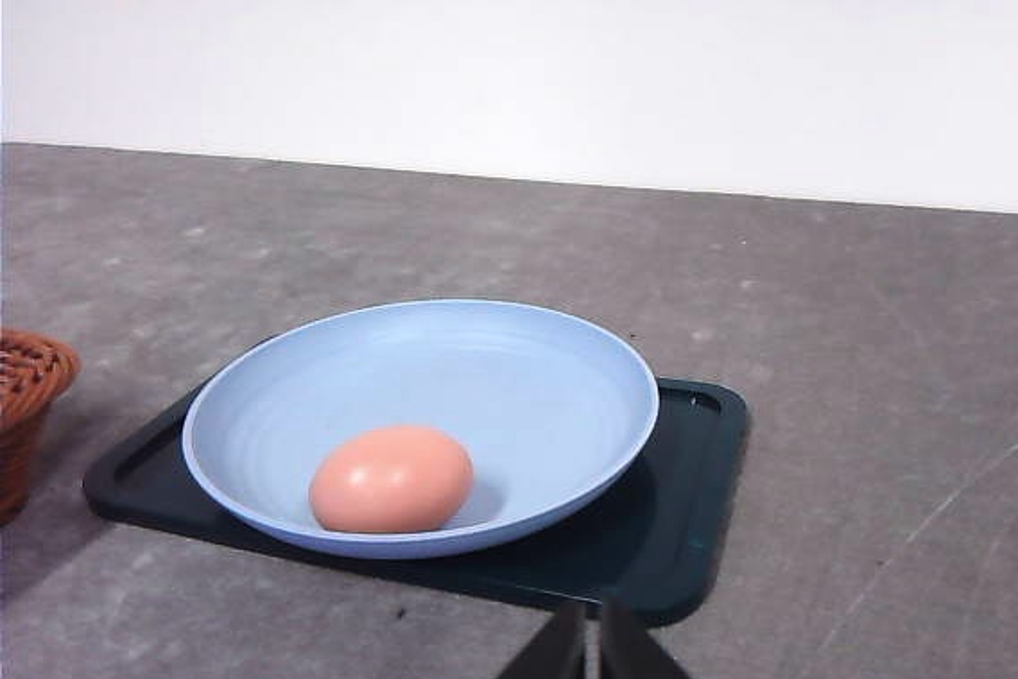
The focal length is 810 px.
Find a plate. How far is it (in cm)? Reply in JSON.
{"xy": [547, 398], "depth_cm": 39.1}
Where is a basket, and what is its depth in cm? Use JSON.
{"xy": [38, 366], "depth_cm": 31.9}
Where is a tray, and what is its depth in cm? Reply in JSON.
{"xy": [642, 545], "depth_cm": 31.1}
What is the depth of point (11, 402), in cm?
29.5
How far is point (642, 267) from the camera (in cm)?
56.3
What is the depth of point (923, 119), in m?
0.637
